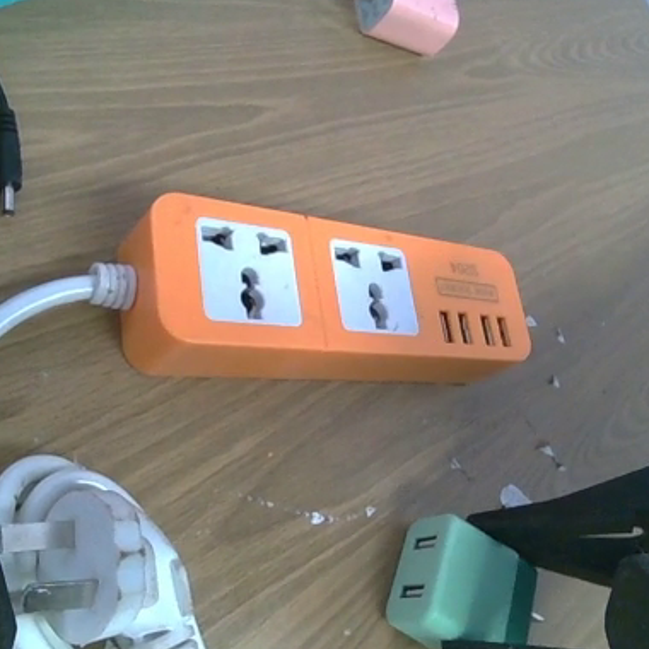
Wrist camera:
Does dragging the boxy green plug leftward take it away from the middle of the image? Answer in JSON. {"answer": "no"}
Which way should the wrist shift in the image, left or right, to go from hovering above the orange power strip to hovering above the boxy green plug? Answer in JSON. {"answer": "right"}
